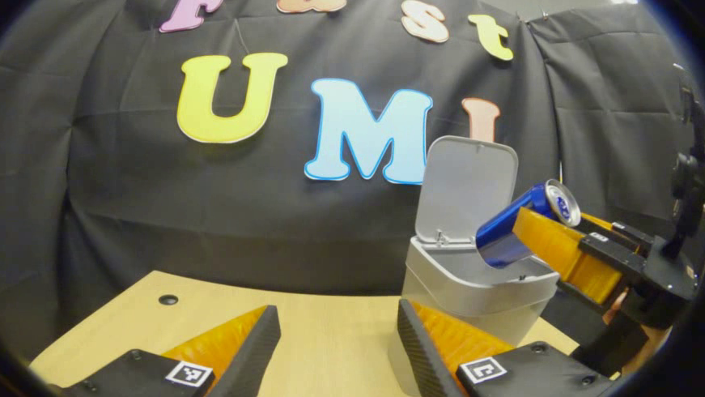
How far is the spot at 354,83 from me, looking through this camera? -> 26.7 in
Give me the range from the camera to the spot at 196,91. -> 23.3 in
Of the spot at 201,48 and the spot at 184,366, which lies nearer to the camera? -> the spot at 184,366
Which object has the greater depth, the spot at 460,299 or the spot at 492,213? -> the spot at 492,213
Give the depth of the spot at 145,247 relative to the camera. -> 25.0 in
